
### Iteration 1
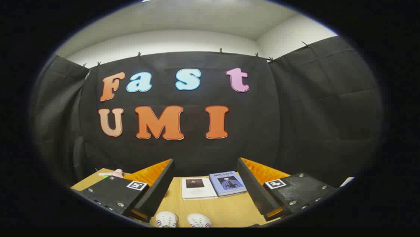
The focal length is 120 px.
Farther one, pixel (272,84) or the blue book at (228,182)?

Pixel (272,84), it's more distant.

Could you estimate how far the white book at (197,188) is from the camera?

Close to 0.680 meters.

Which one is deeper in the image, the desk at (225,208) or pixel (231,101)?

Pixel (231,101) is deeper.


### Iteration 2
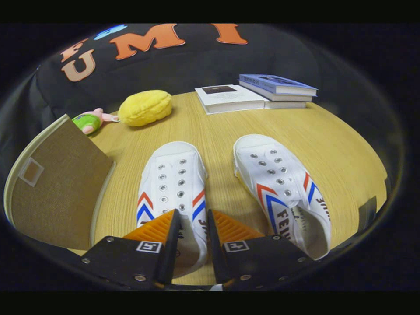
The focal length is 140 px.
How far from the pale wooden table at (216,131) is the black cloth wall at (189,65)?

I get 0.521 meters.


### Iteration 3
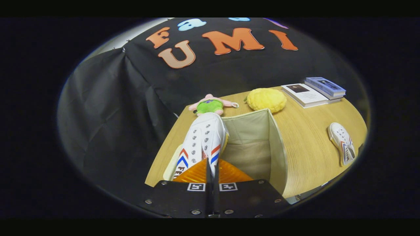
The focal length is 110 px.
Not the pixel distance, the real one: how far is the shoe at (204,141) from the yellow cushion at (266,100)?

My estimate is 0.316 meters.

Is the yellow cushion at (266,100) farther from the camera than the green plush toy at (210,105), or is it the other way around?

That's the green plush toy.

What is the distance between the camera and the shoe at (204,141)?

Estimated at 0.155 meters.

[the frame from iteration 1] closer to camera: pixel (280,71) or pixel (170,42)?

It's pixel (280,71).


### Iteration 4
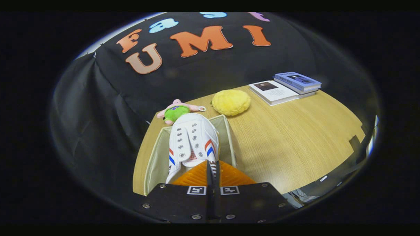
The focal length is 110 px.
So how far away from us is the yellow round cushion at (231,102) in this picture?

The depth is 0.425 meters.

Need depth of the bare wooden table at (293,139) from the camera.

The camera is 0.289 meters from the bare wooden table at (293,139).

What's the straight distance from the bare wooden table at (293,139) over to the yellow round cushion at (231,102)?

About 0.276 meters apart.

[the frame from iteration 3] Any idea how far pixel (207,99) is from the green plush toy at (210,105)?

0.059 meters

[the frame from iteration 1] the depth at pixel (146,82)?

0.844 meters, roughly.

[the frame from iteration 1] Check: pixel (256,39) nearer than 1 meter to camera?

no

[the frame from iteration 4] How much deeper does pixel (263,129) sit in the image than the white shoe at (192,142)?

It's 0.218 meters deeper.

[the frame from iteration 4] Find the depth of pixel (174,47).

Somewhere near 0.584 meters.

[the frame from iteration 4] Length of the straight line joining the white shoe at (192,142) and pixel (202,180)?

About 0.071 meters, straight-line.

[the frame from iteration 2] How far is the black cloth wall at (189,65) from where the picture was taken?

That's 0.552 meters.

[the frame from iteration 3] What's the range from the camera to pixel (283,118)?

Estimated at 0.363 meters.

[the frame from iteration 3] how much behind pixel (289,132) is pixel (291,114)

Around 0.058 meters deeper.

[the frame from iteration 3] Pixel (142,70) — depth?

Estimated at 0.688 meters.

